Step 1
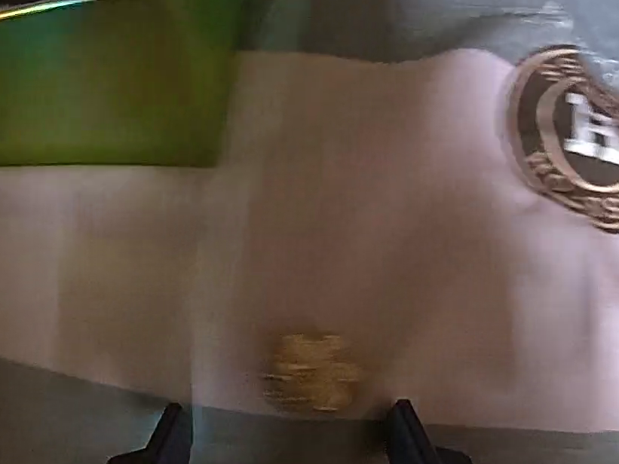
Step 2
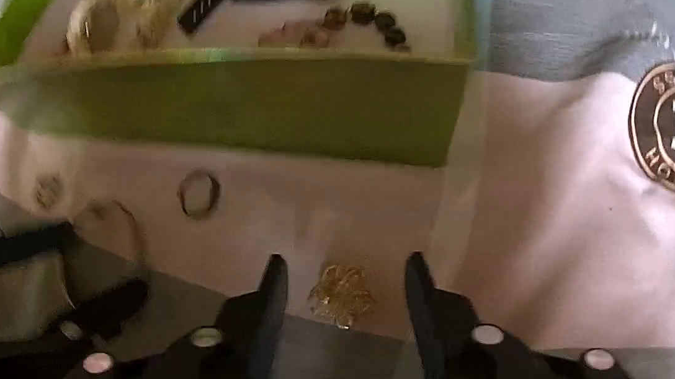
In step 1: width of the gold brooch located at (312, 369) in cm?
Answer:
2.8 centimetres
